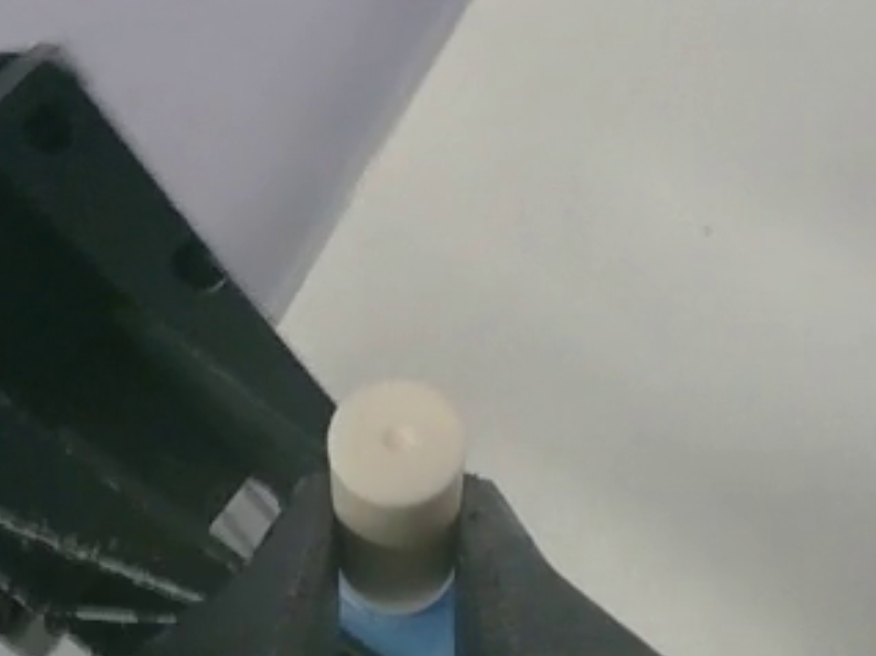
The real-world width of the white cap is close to 1.4 cm.
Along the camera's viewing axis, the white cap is 11.7 cm out.
